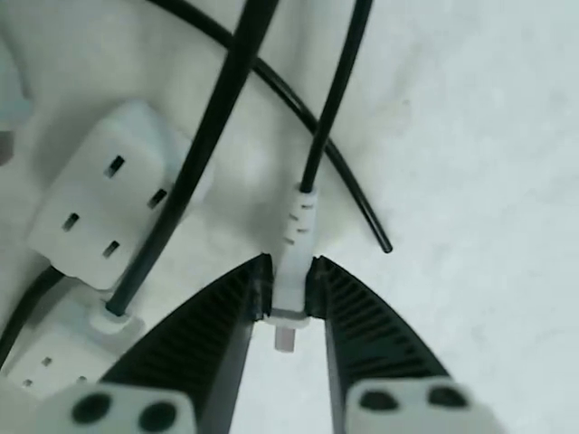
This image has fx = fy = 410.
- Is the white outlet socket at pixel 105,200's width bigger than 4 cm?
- nope
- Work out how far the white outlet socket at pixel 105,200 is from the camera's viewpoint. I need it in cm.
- about 10.7 cm
